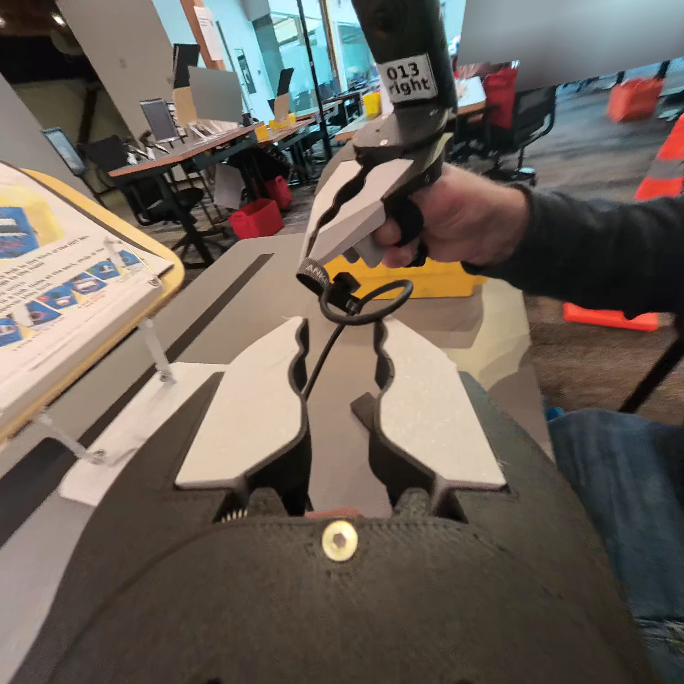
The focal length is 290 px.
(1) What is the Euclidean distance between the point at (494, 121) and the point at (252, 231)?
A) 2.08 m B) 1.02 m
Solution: A)
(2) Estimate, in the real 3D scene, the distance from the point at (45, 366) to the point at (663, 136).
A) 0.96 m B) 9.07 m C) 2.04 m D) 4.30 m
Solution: D)
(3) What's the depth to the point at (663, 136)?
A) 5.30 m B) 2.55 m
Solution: B)
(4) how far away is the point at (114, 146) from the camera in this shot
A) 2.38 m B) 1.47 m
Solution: A)
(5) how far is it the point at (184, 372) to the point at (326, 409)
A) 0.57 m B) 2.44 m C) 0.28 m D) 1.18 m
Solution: C)
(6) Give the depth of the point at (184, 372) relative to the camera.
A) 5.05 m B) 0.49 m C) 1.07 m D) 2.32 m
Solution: B)
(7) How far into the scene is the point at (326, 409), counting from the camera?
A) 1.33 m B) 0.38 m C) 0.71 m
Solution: B)
